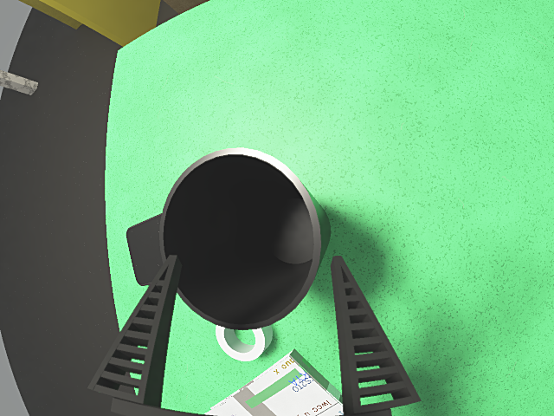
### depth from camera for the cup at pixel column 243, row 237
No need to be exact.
0.21m

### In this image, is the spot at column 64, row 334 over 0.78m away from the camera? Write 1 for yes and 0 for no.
1

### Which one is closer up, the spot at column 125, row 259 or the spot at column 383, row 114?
the spot at column 383, row 114

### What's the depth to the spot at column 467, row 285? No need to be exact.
0.18m

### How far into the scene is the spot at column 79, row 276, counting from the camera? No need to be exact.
1.30m

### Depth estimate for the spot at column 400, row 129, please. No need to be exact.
0.21m

